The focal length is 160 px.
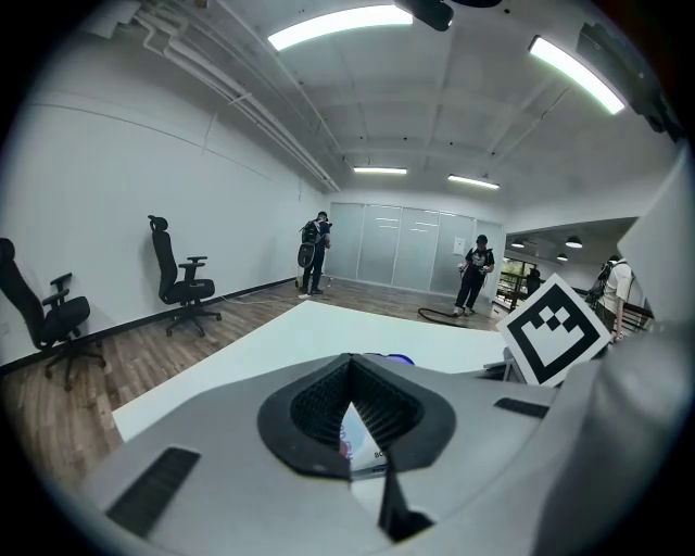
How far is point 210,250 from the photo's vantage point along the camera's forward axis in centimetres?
179.2

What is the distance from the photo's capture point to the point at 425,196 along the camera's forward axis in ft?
12.923

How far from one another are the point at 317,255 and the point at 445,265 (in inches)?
132.07

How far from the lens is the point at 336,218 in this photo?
4.640 meters

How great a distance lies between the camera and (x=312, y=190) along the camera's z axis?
12.933 ft

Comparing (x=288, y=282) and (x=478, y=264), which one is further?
(x=288, y=282)

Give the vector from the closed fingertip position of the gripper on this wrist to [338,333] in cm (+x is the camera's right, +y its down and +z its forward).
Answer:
(-3.2, 9.1, 29.1)

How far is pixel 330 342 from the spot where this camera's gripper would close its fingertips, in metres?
0.272

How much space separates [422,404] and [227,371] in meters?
0.298

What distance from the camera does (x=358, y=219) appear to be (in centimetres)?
447.9

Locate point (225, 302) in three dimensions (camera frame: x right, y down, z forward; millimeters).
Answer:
(-1762, 370, 2033)

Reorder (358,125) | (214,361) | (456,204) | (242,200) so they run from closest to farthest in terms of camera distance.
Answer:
(214,361)
(242,200)
(358,125)
(456,204)

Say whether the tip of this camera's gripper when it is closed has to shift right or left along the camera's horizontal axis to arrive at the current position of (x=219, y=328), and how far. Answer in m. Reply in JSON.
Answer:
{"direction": "left", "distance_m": 1.344}

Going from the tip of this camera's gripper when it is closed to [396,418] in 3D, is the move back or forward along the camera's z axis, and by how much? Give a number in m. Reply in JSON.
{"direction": "back", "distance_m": 0.042}

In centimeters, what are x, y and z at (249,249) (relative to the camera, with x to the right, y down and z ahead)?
(-161.9, -45.6, 244.8)

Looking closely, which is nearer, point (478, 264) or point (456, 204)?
point (478, 264)

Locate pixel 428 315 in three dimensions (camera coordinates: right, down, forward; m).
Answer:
(1.382, 0.663, 2.601)

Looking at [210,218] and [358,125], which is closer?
[210,218]

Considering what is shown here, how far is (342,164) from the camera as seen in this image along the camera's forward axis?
4.129 metres

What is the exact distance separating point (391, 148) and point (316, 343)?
4.213 metres

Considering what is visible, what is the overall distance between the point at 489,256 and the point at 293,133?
4.359 meters

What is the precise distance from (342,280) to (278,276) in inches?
70.24

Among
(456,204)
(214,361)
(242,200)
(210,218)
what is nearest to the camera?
(214,361)

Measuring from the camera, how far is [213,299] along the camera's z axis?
1.902 metres

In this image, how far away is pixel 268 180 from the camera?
100.07 inches

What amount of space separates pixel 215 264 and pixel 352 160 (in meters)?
4.145

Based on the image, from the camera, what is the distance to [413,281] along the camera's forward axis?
4288 millimetres
